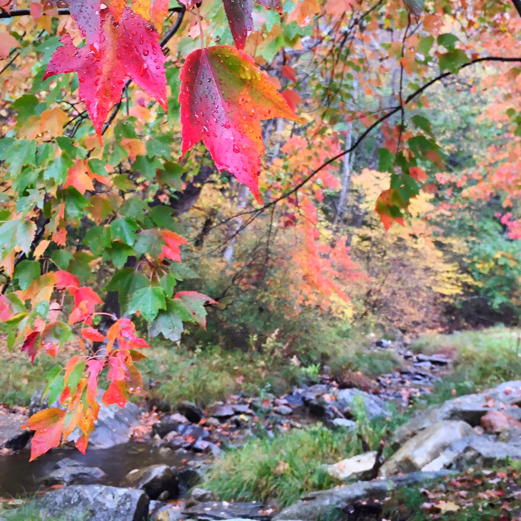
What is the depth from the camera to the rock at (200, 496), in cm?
596.5
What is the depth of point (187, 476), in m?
6.617
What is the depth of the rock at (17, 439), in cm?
710.5
